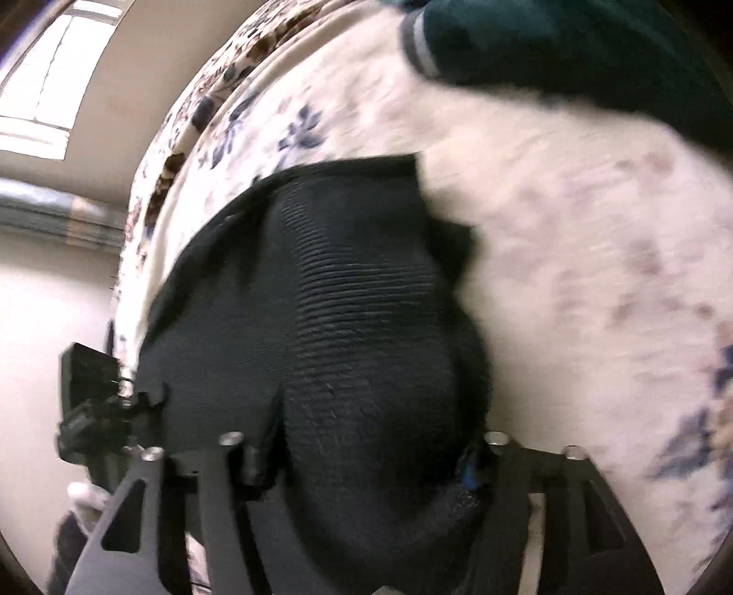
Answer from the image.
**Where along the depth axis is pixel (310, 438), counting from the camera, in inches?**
Approximately 2.6 in.

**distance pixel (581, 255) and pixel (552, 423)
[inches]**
Approximately 2.2 in.

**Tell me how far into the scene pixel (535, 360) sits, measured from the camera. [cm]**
Approximately 7.8 cm.

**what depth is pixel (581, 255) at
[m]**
Approximately 0.072 m.

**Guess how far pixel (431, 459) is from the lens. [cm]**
Approximately 6.0 cm.

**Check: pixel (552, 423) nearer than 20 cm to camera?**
Yes.

